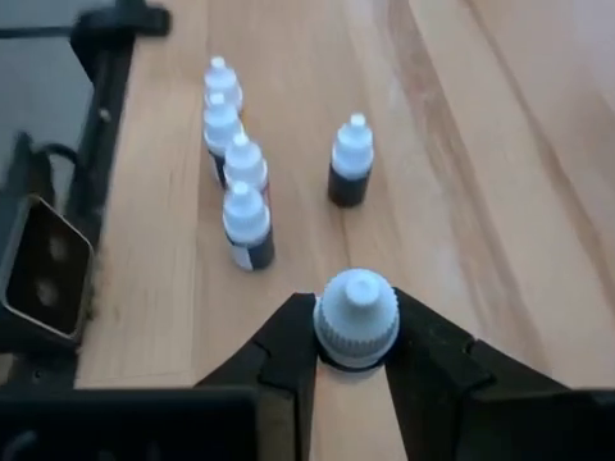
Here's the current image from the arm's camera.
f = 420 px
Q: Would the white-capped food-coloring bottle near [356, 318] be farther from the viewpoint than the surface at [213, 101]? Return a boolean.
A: false
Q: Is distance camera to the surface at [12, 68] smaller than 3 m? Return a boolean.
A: true
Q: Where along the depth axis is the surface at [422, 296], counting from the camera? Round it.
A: 0.18 m.
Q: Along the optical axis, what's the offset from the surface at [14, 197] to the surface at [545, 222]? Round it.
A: It's 0.06 m deeper.
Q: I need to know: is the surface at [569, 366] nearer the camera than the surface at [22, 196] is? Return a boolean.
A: false
